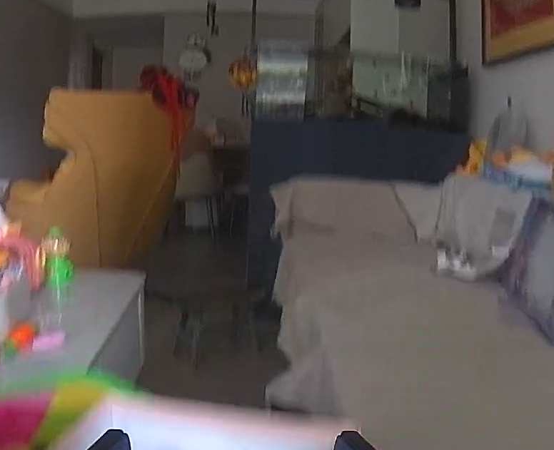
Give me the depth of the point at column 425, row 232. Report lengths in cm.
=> 200.7 cm
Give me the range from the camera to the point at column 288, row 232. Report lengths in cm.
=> 205.5 cm
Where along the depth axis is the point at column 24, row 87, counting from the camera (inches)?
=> 160.7 in
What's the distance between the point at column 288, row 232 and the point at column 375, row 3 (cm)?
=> 233.5 cm
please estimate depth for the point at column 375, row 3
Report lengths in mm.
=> 3571 mm
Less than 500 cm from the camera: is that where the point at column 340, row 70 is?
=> Yes
